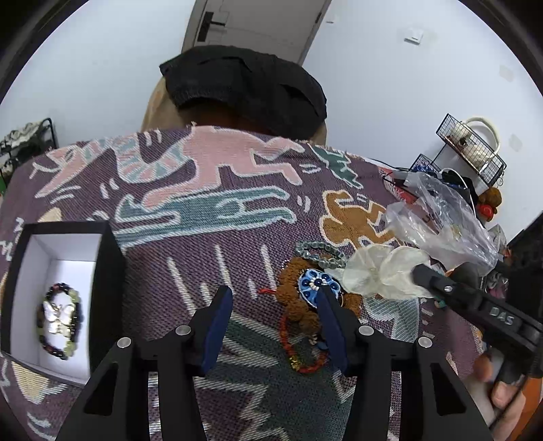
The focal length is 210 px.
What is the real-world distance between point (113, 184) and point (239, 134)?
211mm

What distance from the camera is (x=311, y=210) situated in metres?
0.288

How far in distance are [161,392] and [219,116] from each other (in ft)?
1.840

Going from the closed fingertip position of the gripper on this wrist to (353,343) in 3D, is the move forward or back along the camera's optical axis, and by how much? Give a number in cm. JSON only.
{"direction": "back", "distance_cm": 6.1}

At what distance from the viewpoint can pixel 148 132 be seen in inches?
9.92

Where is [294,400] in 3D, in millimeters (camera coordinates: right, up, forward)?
(18, -137, 133)

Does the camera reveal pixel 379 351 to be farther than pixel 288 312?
No

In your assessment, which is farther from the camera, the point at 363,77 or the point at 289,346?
the point at 363,77

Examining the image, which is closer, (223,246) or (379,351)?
(379,351)

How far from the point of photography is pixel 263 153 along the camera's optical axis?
1.095 feet

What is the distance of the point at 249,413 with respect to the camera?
0.118m

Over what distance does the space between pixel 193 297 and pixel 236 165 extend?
8.20 inches

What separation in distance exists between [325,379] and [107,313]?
0.185m

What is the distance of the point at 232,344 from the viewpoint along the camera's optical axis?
0.152 metres

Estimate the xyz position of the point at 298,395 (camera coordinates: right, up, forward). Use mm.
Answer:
(21, -134, 138)

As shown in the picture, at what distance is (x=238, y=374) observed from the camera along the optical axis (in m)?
0.138

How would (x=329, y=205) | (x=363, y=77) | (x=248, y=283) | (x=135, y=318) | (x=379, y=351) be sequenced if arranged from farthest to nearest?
(x=363, y=77) > (x=329, y=205) > (x=248, y=283) > (x=135, y=318) > (x=379, y=351)

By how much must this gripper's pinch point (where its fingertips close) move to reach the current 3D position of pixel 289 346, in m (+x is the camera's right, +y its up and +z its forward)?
(0.015, -0.060, 0.032)

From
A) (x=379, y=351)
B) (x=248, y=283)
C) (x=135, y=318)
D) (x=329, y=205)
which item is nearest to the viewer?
(x=379, y=351)

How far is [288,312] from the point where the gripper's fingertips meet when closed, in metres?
0.049

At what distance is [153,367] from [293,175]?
32.1 centimetres

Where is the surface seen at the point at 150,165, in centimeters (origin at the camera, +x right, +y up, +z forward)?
(-17.3, 10.0, 24.7)

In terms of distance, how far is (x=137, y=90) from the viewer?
3.064 feet

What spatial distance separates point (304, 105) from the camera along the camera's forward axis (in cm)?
48.7

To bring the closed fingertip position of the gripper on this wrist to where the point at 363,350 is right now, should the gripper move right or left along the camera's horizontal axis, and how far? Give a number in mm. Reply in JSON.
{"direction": "right", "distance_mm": 34}

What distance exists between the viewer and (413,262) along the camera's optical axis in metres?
0.157

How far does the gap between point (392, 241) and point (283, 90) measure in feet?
1.501
